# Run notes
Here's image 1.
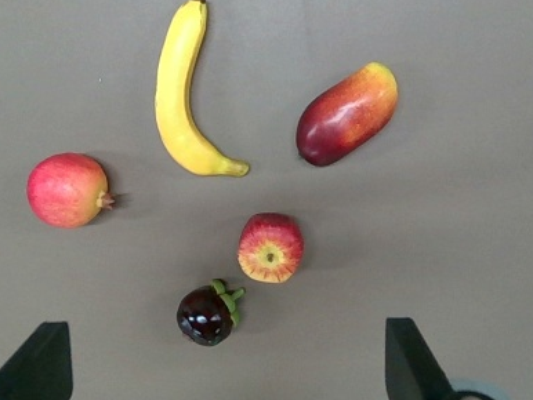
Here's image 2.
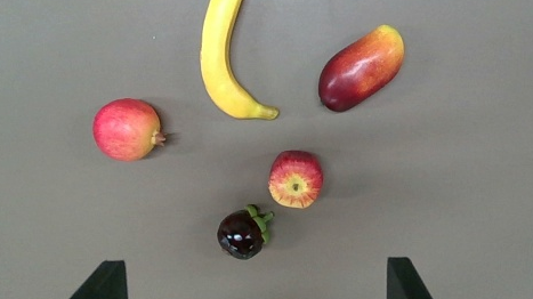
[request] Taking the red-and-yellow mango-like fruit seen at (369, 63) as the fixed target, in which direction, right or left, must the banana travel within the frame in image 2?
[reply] Right.
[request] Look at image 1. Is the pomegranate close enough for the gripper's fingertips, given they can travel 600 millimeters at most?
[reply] Yes.
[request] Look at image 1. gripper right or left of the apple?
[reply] Left.
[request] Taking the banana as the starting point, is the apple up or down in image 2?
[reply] Down.
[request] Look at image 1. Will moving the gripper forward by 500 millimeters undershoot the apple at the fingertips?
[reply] No.
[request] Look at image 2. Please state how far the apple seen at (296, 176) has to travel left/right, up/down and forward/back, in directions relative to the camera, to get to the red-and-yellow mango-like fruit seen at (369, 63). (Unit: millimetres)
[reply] Right: 83 millimeters; up: 132 millimeters; back: 20 millimeters.
